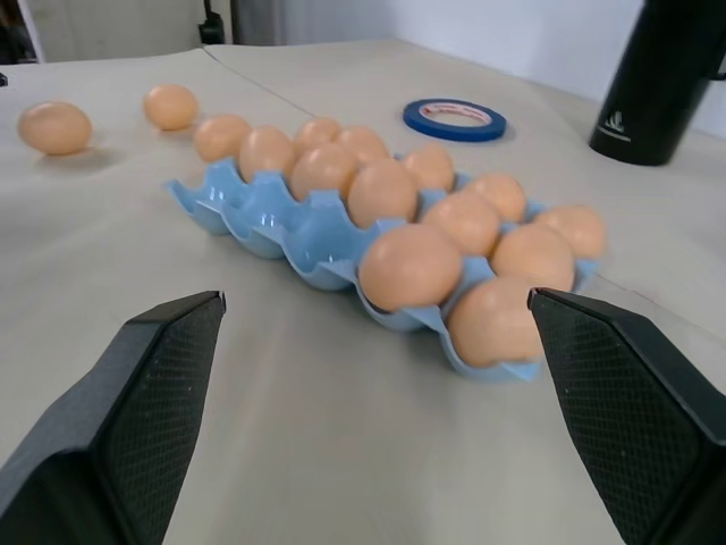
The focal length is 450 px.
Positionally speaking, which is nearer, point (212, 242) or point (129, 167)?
point (212, 242)

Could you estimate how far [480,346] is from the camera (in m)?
0.184

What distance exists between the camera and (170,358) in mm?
73

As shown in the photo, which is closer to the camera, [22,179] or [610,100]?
[22,179]

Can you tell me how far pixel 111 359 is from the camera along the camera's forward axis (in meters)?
0.067

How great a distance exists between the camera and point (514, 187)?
0.273m

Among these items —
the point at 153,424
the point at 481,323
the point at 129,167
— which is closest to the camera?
the point at 153,424

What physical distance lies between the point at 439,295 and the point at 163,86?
1.171 ft

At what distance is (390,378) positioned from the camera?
0.204 meters

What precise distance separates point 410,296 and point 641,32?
39.5 centimetres

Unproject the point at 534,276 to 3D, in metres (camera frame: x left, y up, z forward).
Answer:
(-0.085, -0.002, 0.216)

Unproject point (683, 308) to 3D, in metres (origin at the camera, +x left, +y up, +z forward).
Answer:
(-0.190, -0.021, 0.261)

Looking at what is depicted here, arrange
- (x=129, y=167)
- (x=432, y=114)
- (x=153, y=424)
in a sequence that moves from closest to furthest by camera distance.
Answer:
(x=153, y=424), (x=129, y=167), (x=432, y=114)

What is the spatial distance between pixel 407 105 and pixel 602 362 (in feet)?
1.668

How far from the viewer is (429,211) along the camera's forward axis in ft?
0.803

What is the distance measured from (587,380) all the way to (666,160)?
1.551 feet

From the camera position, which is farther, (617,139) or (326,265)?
(617,139)

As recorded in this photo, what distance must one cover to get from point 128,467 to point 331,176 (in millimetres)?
240

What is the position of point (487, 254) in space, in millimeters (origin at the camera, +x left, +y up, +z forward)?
(-68, 9, 237)

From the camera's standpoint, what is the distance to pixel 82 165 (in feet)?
1.206

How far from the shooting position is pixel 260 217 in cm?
26.1

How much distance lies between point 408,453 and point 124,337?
5.16 inches

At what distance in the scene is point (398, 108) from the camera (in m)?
0.553
